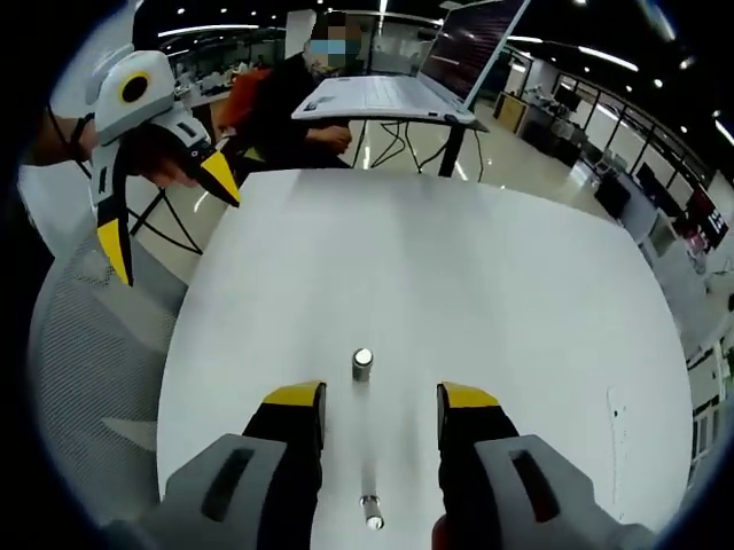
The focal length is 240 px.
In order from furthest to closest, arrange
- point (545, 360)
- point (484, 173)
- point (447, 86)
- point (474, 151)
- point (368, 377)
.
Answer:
1. point (474, 151)
2. point (484, 173)
3. point (447, 86)
4. point (545, 360)
5. point (368, 377)

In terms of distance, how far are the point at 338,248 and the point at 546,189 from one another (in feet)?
10.122

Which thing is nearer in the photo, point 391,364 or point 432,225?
point 391,364

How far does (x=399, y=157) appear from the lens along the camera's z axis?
1982mm

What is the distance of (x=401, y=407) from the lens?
19.8 centimetres

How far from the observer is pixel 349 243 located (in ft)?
1.010

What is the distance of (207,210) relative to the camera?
4.797 feet

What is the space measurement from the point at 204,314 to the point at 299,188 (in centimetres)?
25.3

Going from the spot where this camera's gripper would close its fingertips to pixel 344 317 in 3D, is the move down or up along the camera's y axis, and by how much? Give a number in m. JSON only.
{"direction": "up", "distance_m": 0.023}

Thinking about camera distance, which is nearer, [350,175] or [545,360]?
[545,360]

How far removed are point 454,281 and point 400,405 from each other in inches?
6.34

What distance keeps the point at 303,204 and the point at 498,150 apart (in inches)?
136.21

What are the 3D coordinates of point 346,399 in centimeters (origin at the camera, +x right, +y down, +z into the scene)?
(-2.6, 10.7, 19.8)

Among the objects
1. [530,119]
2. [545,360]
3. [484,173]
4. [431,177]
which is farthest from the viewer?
[530,119]

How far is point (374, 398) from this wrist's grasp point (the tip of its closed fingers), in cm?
8.8

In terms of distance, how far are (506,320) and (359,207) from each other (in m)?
0.258

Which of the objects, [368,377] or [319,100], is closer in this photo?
[368,377]

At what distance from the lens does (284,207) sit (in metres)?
0.342

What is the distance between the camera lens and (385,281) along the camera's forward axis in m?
0.278

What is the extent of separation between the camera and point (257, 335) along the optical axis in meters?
0.224

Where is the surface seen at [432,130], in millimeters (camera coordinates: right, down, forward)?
(764, -2030, 2772)

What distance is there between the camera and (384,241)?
31.7 centimetres

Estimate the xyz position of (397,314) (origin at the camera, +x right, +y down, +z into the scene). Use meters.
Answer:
(0.022, 0.036, 0.255)

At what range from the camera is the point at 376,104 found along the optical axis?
0.292m

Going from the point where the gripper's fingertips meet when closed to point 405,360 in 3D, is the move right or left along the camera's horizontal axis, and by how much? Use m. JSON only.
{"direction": "right", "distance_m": 0.024}

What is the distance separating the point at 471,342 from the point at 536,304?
0.414 ft

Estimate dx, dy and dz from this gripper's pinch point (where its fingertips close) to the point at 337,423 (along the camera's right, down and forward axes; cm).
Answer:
(-3.8, 6.3, 5.9)
